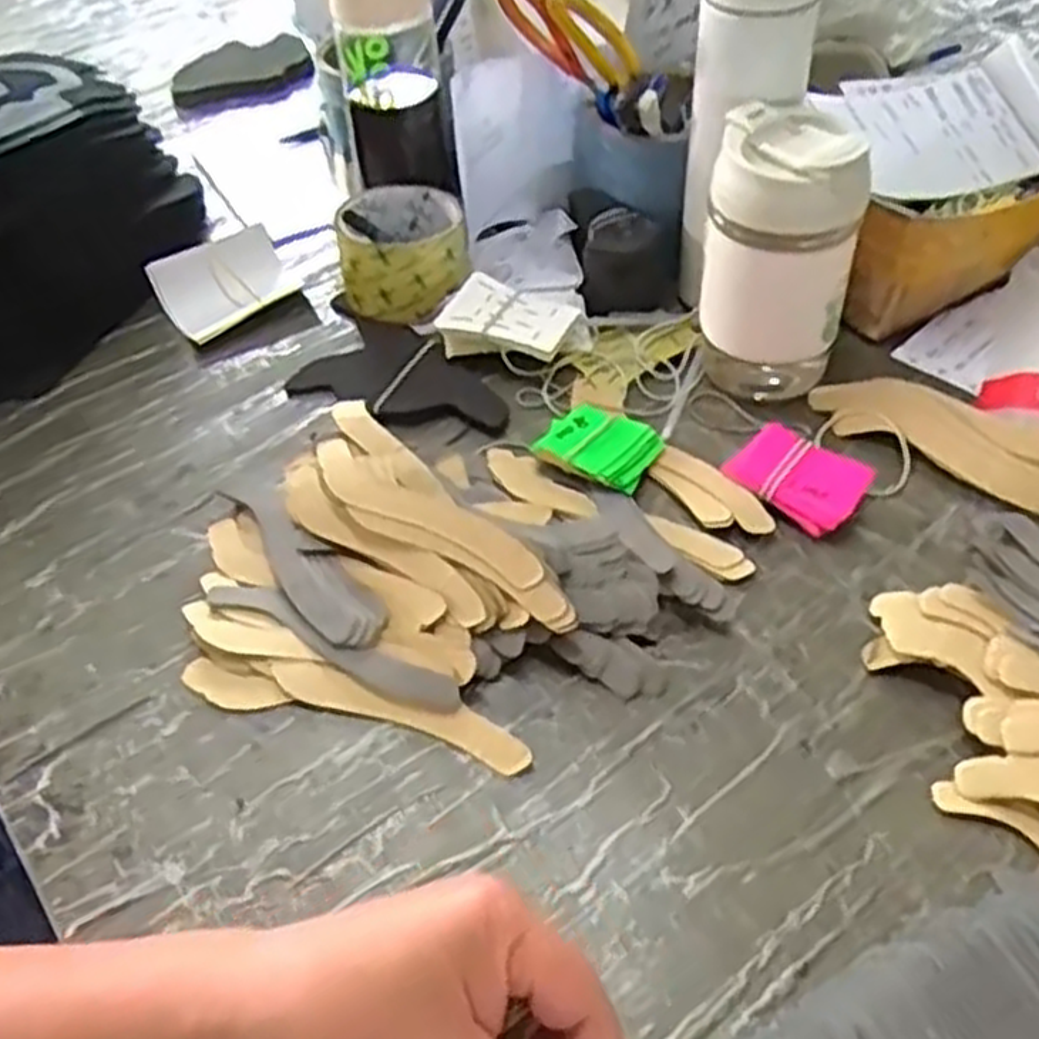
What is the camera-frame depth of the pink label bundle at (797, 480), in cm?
56.2
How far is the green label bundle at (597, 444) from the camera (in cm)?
59.1
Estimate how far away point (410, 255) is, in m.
0.674
